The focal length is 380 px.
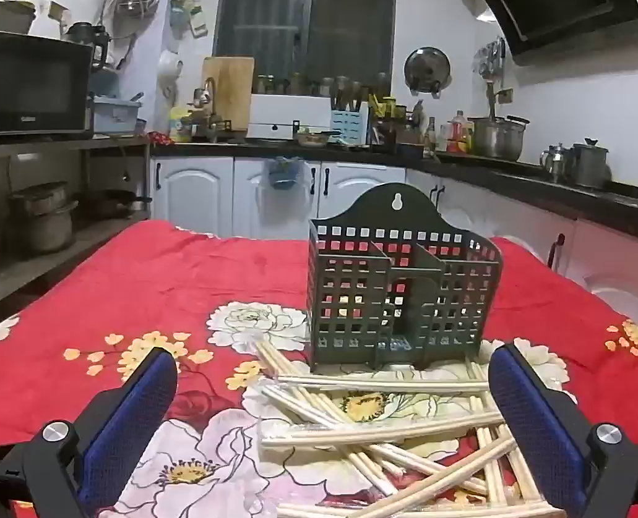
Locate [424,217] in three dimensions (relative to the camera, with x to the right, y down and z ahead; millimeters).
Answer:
(109, -43, 382)

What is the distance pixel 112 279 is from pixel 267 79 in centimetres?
206.6

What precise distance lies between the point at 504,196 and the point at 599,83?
0.782 metres

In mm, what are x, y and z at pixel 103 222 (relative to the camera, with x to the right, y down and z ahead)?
(-902, -149, 1413)

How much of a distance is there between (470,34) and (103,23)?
222.8 centimetres

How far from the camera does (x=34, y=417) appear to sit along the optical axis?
0.209m

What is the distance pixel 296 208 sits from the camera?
1807 millimetres

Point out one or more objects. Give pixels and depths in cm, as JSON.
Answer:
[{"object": "dark green perforated utensil holder", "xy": [401, 292], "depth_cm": 35.2}, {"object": "red floral tablecloth", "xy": [92, 301], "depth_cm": 39.9}, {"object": "microwave", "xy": [24, 82], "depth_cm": 66.9}]

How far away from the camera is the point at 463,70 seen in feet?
6.948

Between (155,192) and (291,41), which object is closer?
(155,192)

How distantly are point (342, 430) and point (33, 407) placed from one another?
23.8cm

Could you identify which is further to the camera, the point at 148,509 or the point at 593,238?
the point at 593,238

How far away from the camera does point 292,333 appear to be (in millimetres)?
388

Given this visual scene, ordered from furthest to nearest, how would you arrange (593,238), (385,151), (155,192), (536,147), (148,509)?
1. (385,151)
2. (155,192)
3. (536,147)
4. (593,238)
5. (148,509)

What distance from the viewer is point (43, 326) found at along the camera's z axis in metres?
0.329

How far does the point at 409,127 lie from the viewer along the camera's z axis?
2116mm

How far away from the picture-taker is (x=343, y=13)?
2140 millimetres

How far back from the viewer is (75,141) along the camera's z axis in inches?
40.71
